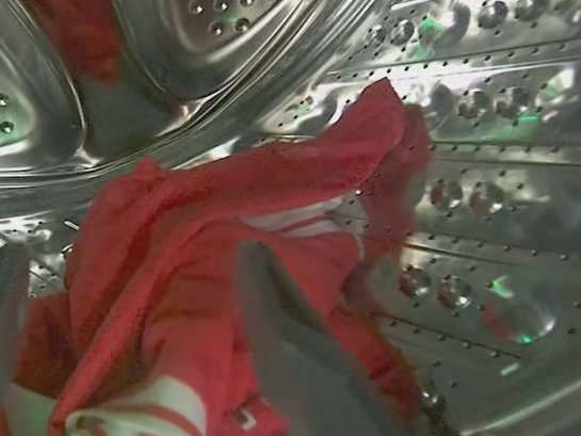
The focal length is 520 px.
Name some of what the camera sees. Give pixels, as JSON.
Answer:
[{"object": "clothes", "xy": [210, 219]}]

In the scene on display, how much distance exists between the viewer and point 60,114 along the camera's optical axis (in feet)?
1.093

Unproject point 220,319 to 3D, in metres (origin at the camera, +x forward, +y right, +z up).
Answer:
(0.161, -0.021, -0.031)

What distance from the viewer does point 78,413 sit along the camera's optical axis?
0.462 ft

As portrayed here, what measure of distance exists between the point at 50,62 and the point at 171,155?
0.103 m

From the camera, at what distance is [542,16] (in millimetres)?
288

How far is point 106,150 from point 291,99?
13.7 cm

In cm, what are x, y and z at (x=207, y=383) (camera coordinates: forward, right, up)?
(14.8, -2.3, -4.7)

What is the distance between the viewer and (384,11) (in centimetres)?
35.5

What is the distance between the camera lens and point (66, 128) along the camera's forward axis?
341 mm

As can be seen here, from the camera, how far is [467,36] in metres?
0.312

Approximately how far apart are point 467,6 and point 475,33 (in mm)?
20

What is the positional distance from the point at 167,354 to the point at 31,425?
4.8cm

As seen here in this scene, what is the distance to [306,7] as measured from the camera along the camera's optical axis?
368 millimetres

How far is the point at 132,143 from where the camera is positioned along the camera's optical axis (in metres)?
0.374
